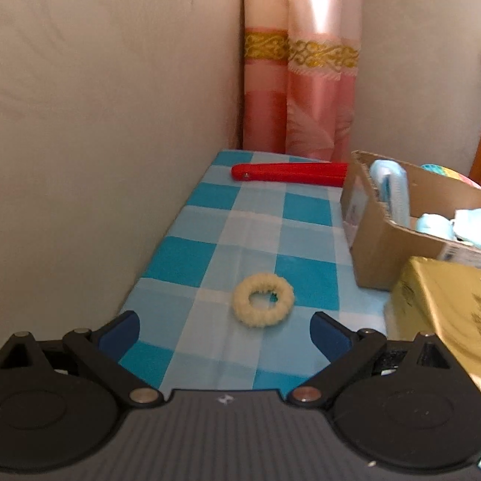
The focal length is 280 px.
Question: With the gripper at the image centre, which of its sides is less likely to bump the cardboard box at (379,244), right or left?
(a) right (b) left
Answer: b

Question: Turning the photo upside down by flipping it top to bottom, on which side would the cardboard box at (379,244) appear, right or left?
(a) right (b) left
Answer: a

